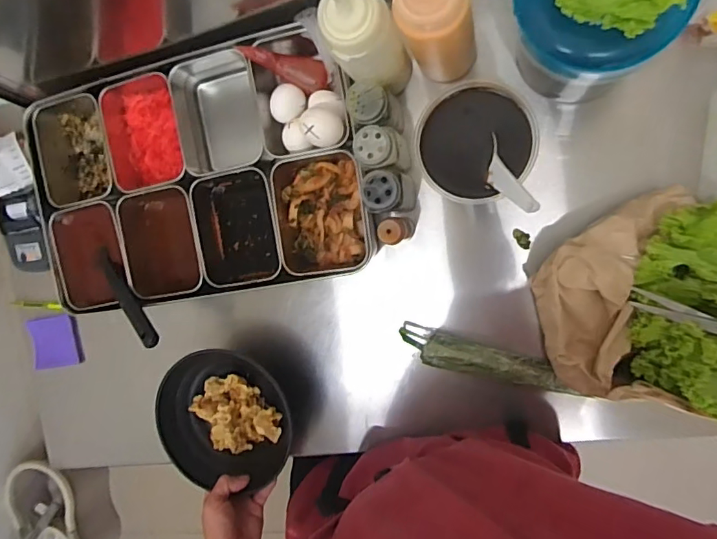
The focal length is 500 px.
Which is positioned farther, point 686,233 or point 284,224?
point 284,224

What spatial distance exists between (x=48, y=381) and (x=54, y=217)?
0.273m

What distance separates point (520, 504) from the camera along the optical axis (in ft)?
1.098

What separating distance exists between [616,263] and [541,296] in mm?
81

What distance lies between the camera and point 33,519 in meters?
1.536

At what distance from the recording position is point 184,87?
615mm

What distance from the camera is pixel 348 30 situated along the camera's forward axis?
423mm

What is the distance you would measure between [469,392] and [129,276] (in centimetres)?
46.0

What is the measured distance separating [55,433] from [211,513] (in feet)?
1.191

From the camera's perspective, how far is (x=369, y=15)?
0.424 m

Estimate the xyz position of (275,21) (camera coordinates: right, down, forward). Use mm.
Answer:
(-97, -289, 579)

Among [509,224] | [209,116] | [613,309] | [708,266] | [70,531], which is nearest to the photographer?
[708,266]

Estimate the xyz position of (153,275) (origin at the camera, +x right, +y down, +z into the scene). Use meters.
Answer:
(-0.280, 0.008, 0.680)

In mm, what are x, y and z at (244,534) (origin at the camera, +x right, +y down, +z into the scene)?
(-138, 322, 605)

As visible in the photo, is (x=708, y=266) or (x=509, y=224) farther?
(x=509, y=224)

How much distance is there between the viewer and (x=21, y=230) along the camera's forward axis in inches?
27.58

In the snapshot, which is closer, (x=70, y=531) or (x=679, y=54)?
(x=679, y=54)

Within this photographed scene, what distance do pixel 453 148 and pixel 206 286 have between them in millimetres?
337

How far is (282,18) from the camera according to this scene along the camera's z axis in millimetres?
575

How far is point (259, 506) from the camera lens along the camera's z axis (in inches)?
24.86

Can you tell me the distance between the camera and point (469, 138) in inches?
19.16

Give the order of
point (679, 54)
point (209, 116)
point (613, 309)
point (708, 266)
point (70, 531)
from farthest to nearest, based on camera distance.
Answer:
point (70, 531) > point (209, 116) > point (679, 54) > point (613, 309) > point (708, 266)

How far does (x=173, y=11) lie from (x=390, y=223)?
1.313 feet
